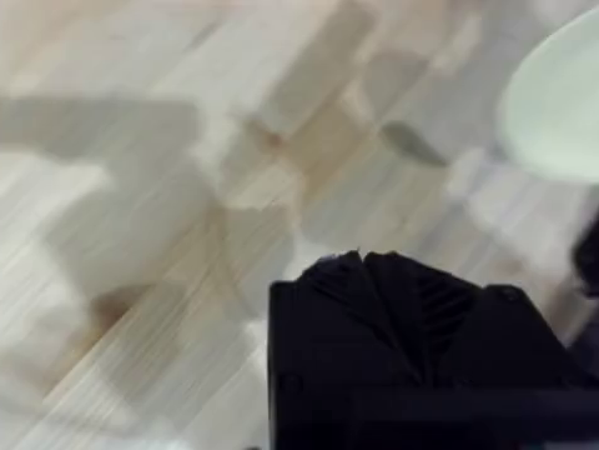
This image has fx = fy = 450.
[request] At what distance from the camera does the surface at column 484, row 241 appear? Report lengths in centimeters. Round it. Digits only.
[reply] 43
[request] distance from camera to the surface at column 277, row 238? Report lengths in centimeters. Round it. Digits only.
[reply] 34
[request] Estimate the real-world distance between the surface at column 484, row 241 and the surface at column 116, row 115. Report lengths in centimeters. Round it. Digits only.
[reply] 33
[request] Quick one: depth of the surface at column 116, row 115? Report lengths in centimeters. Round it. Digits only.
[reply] 28
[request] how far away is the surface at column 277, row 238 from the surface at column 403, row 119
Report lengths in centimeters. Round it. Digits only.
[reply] 15
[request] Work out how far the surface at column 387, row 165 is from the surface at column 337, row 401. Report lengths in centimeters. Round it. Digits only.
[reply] 28
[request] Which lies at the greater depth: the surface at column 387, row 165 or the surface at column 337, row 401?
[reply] surface at column 387, row 165
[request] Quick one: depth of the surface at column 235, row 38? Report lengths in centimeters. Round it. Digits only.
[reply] 31
